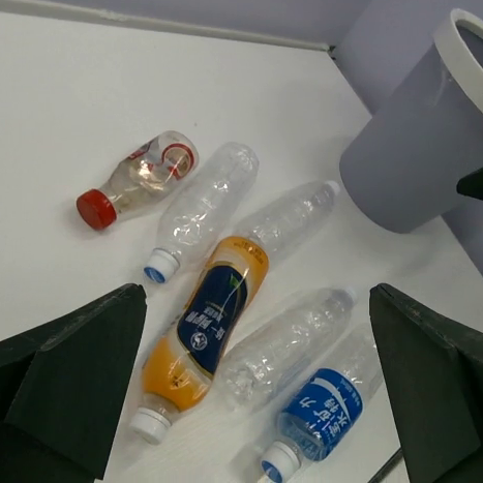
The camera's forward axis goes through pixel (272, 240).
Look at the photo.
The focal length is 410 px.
Operator: Using the camera's axis convention (x right, y down, z forward), give the vector in m that goes from the gripper's fingertips to the orange bottle.
Robot: (-0.072, 0.092, 0.189)
Operator: Find the displacement vector from the gripper fingertips to the blue label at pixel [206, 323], in m, with components along the camera axes, x right, y down, z forward.
Robot: (-0.055, 0.059, 0.221)
